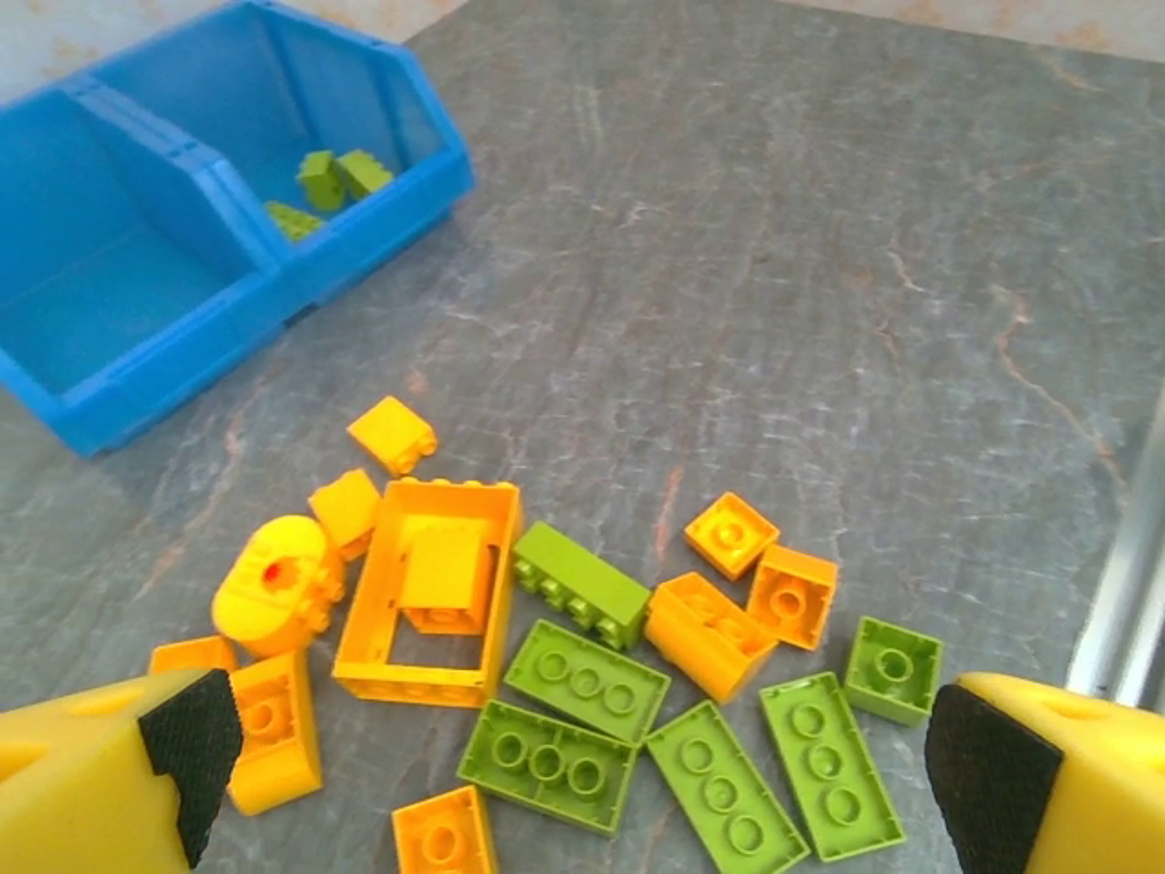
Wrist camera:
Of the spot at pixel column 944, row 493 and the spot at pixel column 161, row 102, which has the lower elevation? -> The spot at pixel column 944, row 493.
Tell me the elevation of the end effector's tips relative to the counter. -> 22.0 centimetres.
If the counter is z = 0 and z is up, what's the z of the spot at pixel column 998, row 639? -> 0.0 centimetres.
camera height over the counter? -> 31.5 centimetres.
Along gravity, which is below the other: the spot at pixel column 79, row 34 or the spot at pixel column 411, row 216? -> The spot at pixel column 411, row 216.
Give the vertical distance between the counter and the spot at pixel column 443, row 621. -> 1.8 centimetres.
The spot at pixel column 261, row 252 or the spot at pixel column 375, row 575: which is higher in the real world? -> The spot at pixel column 261, row 252.
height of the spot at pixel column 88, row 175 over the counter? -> 5.6 centimetres.
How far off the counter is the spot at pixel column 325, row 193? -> 1.8 centimetres.
